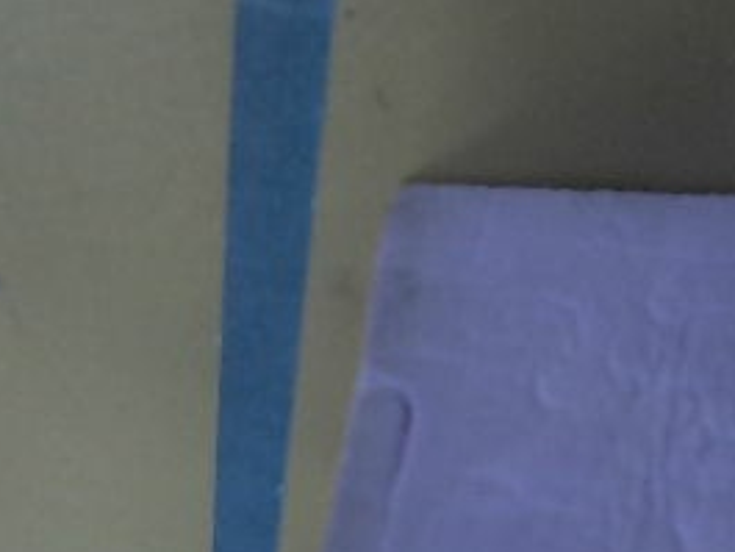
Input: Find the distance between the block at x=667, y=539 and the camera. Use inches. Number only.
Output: 4.1
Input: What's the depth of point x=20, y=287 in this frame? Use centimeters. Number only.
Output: 16.4
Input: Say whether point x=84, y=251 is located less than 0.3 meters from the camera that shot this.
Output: Yes.
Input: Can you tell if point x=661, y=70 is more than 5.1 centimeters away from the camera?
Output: Yes.
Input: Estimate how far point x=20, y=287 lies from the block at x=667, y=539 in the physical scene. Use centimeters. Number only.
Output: 9.3
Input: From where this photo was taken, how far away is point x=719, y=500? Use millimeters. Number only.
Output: 105
